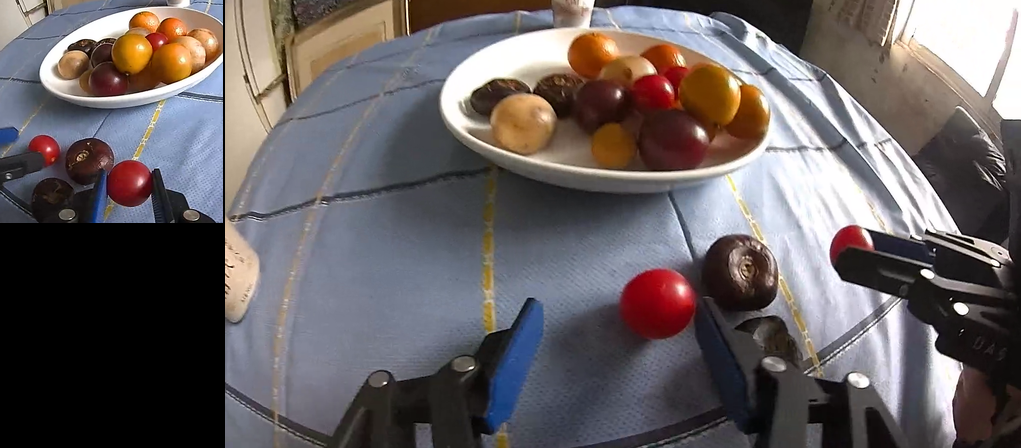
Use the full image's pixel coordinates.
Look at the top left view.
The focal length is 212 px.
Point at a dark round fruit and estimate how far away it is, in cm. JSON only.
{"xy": [89, 161], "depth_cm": 16.5}
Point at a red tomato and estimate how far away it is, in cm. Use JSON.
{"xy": [44, 149], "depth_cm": 18.2}
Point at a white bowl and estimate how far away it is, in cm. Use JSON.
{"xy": [128, 102], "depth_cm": 18.5}
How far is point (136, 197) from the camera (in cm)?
11.1
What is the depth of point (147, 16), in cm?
28.6
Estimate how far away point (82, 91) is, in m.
0.245
